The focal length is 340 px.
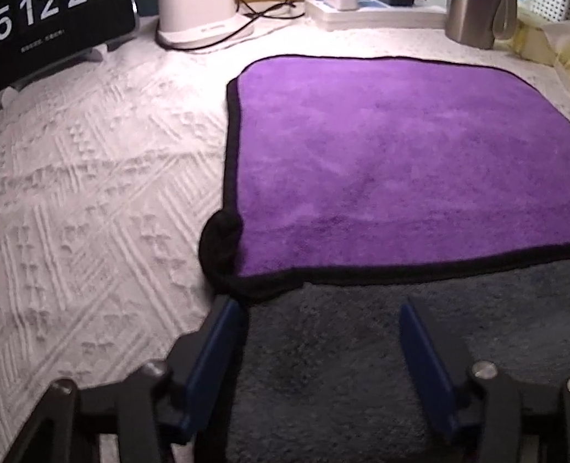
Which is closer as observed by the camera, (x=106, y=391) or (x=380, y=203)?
(x=106, y=391)

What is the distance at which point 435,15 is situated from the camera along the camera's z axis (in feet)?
1.117

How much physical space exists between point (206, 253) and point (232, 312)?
38mm

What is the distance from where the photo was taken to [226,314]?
107mm

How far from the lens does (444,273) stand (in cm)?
13.5

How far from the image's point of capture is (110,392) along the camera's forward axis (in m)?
0.072

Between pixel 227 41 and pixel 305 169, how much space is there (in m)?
0.227

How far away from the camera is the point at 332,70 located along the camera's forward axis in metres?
0.254

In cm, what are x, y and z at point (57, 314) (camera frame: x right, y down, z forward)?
(-11.1, 4.0, 13.3)

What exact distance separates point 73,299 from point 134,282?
35 mm

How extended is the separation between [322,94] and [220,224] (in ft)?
0.439

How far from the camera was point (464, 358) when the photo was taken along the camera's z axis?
0.076 meters

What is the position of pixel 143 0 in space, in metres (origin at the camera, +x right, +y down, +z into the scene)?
(-0.204, -0.311, 0.352)

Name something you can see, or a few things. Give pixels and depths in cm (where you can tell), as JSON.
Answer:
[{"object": "clock tablet", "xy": [44, 8]}, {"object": "white textured table cover", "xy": [44, 222], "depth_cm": 16.7}, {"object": "purple towel", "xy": [402, 162], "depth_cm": 18.2}, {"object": "grey underside", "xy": [374, 360], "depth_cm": 10.9}, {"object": "power strip", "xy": [374, 11], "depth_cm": 32.6}]

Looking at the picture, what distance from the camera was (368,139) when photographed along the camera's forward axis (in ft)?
0.637

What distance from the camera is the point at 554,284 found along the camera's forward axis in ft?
0.402

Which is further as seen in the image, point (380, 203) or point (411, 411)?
point (380, 203)
